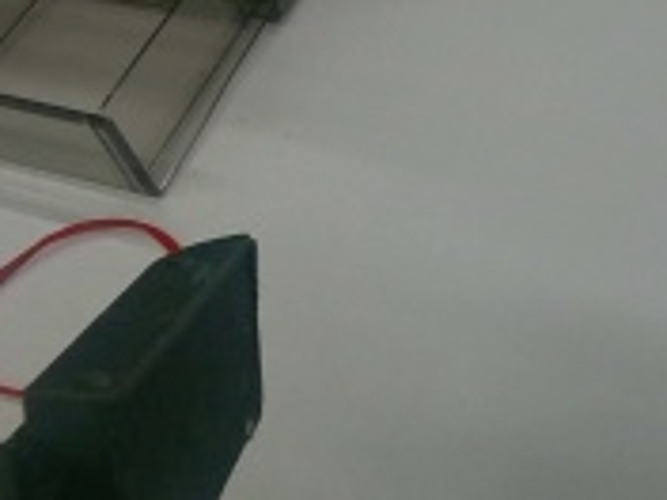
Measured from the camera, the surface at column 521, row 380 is 6.9in away.
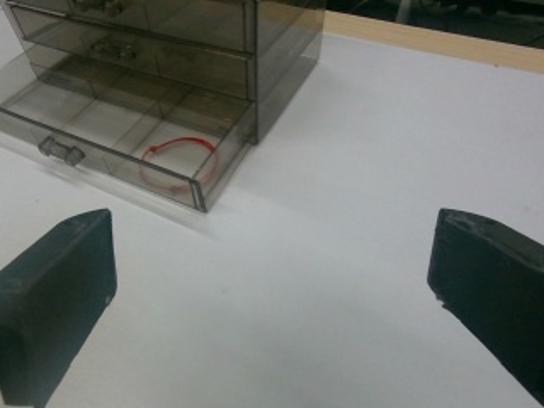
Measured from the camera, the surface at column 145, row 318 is 7.4in away.
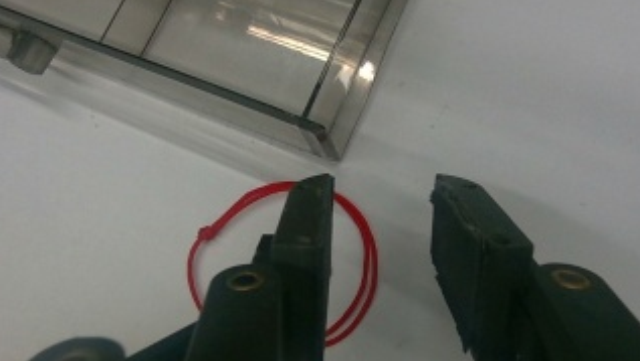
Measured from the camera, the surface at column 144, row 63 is 4.7in away.
